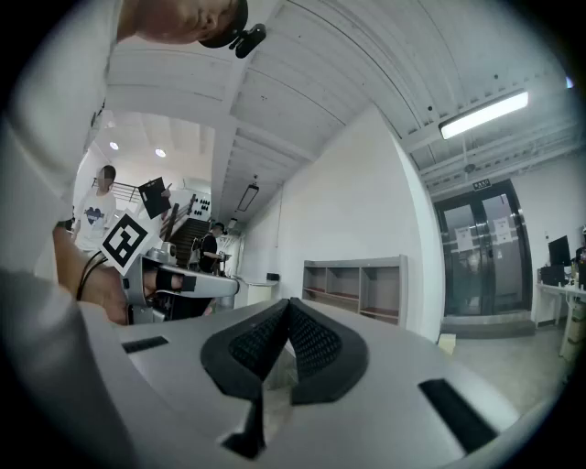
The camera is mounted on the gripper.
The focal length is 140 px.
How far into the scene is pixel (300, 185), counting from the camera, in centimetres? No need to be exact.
202
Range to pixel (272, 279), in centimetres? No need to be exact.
192
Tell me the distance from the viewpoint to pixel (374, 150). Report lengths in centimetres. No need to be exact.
99
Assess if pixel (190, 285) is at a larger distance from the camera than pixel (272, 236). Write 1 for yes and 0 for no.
0
